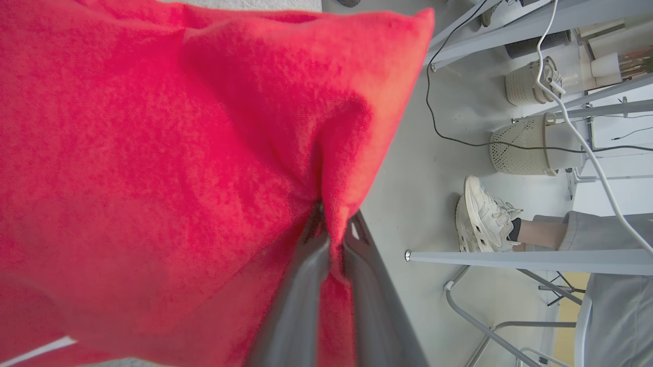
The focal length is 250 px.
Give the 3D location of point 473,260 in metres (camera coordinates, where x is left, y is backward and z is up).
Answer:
(-0.418, -0.697, -0.222)

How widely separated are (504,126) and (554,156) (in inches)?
13.70

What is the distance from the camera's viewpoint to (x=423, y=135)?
971 millimetres

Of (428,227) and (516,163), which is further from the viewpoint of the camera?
(516,163)

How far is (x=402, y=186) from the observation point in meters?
0.882

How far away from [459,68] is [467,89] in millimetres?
107

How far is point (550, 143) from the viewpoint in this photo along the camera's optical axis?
1132 millimetres

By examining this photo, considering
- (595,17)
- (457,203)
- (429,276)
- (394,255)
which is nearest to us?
(595,17)

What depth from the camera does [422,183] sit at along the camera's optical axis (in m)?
0.945

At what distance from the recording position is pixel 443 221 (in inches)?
39.42

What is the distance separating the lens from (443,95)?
106.6 cm

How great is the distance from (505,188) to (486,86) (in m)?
0.562

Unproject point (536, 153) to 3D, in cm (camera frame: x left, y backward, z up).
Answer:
(-100.4, -115.9, 13.8)

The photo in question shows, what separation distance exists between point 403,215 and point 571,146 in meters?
0.915

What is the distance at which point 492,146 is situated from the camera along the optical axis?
50.94 inches

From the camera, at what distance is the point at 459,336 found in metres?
1.016

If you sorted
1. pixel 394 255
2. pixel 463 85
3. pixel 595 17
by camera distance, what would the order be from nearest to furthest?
1. pixel 595 17
2. pixel 394 255
3. pixel 463 85

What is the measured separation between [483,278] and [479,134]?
26.84 inches

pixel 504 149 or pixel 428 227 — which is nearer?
pixel 428 227

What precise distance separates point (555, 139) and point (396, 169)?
2.854ft

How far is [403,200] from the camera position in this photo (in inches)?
34.66

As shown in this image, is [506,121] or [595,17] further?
[506,121]

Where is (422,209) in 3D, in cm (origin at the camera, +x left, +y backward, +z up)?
(-36.1, -93.4, -10.3)
